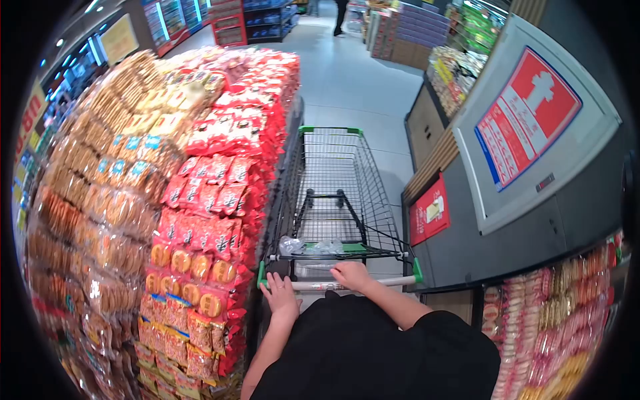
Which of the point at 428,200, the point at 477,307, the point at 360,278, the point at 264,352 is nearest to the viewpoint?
the point at 264,352

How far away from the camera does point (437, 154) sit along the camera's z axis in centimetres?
114.6

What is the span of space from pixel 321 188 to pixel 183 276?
123.7 cm

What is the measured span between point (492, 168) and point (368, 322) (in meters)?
0.76

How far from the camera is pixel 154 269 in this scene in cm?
37.1

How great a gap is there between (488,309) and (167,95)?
1.64m

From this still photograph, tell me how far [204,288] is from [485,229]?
3.219 ft

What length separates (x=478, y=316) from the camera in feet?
2.30

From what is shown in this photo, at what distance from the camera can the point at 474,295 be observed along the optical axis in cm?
79.2

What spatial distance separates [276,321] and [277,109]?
703 mm

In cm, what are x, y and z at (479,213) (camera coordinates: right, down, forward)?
(66.3, 6.7, 69.6)

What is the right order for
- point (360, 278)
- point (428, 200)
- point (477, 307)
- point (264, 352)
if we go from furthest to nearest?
point (428, 200) → point (477, 307) → point (360, 278) → point (264, 352)

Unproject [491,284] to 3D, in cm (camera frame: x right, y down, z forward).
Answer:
(82.5, 42.7, 69.6)

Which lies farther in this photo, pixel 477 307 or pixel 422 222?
pixel 422 222

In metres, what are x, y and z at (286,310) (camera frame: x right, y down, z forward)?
(-0.105, 0.299, 0.478)

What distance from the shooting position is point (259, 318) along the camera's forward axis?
70.7cm

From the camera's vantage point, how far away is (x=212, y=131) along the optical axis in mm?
543

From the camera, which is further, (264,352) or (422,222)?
(422,222)

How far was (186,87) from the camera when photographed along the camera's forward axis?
19.81 inches

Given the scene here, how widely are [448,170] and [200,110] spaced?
123.5cm

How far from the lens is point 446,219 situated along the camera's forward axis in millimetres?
1024

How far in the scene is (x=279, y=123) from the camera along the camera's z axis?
73.7cm
